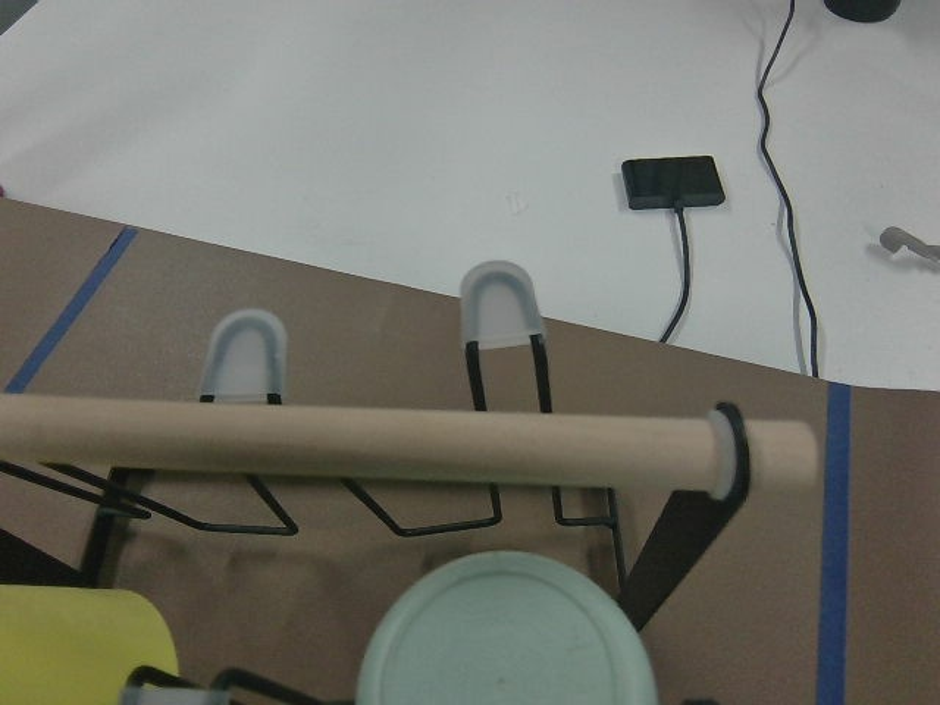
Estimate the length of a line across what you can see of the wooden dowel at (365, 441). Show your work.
Actual span ~ 1.4 cm
Endpoints: (364, 477), (367, 408)
Span in the image = sqrt((367 - 364)**2 + (477 - 408)**2) = 69 px
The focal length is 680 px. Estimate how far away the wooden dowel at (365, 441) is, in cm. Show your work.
Distance = focal length * actual span / span in the image = 680 * 1.4 / 69 = 13.8 cm
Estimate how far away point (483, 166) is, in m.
0.57
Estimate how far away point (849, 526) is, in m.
0.29
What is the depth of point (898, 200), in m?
0.53
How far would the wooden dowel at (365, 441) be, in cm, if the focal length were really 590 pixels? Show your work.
Distance = focal length * actual span / span in the image = 590 * 1.4 / 69 = 12.0 cm
